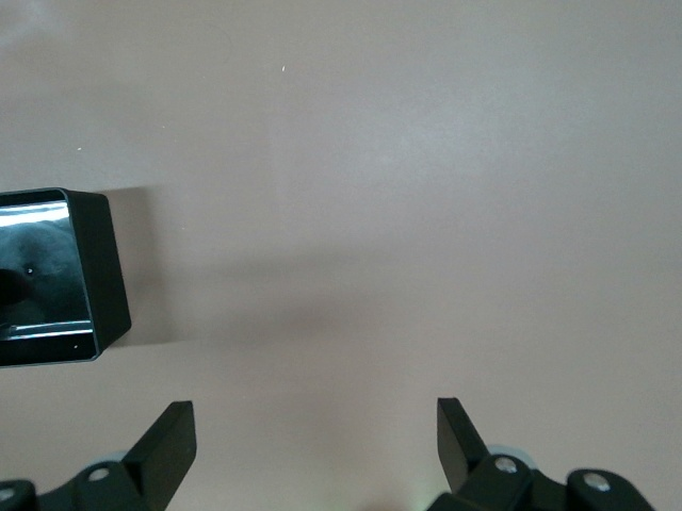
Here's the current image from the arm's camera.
[request] Report the depth value at the box.
[reply] The box appears at a camera distance of 57.6cm.
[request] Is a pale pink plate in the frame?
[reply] no
